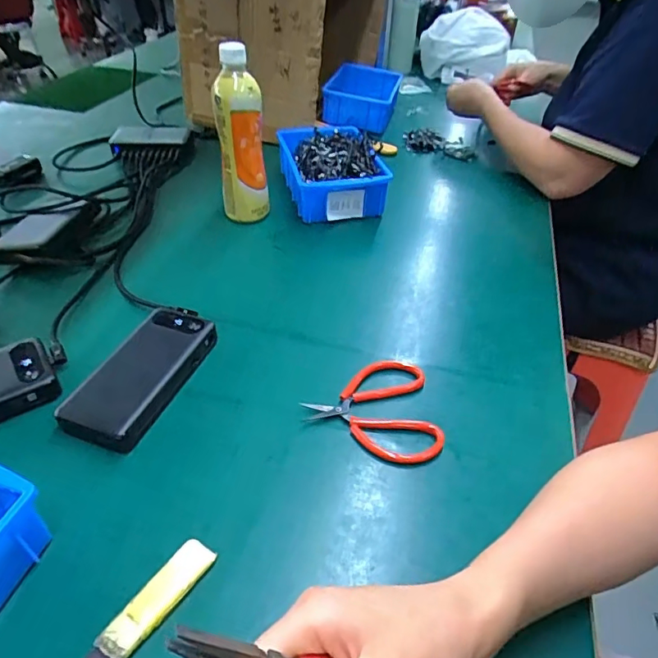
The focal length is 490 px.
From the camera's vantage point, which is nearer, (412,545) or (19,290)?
(412,545)

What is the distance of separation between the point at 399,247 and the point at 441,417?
297 mm

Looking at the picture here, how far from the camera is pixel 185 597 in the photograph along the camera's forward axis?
329 mm

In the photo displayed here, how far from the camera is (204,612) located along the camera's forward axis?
1.066 ft

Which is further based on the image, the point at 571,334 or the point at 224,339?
the point at 571,334

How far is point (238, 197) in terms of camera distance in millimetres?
693

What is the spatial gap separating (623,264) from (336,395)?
65.5 cm

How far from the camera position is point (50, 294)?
58.7 centimetres

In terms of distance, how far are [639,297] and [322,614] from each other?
887 mm

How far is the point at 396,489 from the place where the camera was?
0.400 meters

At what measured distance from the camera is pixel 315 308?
22.25 inches

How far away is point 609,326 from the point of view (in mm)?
939

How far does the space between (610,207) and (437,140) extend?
341mm

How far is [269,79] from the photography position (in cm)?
89.9

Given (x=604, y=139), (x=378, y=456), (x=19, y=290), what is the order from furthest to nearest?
(x=604, y=139) → (x=19, y=290) → (x=378, y=456)

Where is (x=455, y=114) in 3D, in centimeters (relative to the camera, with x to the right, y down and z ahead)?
(25.8, -43.6, 100.5)

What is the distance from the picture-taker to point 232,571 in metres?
0.347

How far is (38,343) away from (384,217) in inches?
18.85

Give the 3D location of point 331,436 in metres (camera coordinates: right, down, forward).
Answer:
(0.003, 0.095, 0.438)

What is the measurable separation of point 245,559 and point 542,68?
1.006 meters

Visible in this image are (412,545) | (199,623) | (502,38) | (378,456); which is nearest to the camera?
(199,623)

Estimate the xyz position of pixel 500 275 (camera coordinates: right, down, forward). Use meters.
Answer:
(0.223, -0.070, 0.645)

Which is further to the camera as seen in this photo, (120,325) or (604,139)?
(604,139)
